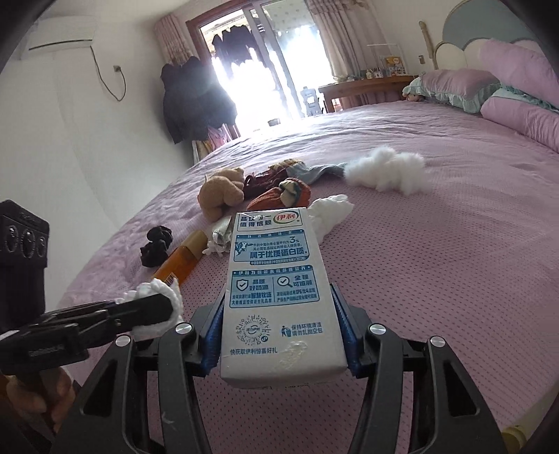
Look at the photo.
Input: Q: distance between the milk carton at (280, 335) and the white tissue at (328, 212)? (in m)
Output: Around 0.160m
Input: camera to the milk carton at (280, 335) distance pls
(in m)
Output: Around 0.078m
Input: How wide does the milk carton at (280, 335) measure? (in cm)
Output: Around 4.8cm
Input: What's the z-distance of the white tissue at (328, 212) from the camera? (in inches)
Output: Around 8.5in
